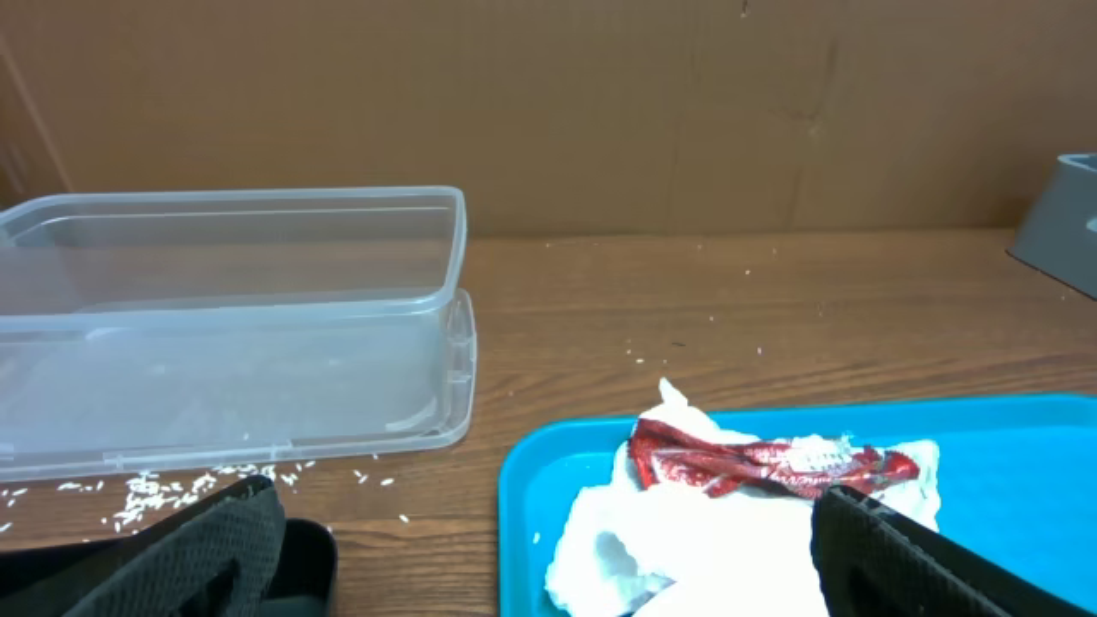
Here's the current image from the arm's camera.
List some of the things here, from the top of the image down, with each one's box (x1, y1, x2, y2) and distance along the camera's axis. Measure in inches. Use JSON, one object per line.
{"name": "clear plastic container", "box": [0, 187, 477, 482], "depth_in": 11.0}
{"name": "white crumpled napkin", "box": [545, 379, 941, 617], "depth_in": 9.6}
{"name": "blue plastic tray", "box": [499, 394, 1097, 617], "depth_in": 12.6}
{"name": "red candy wrapper", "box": [627, 418, 920, 500], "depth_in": 11.8}

